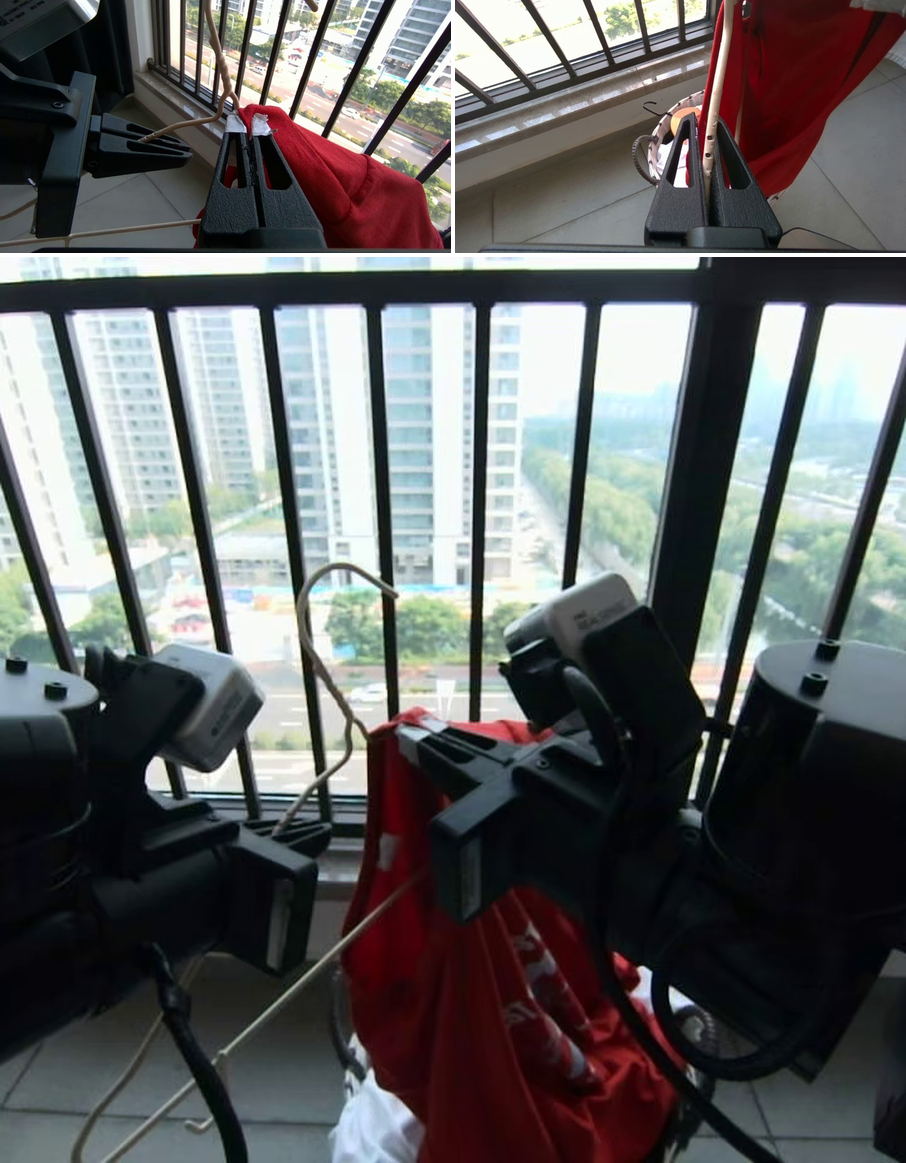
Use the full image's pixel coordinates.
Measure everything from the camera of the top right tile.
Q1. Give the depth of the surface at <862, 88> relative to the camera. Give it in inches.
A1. About 45.0 inches.

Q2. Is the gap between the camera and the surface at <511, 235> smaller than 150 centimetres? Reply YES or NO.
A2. YES.

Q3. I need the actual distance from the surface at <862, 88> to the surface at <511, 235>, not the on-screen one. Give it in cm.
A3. About 167.5 centimetres.

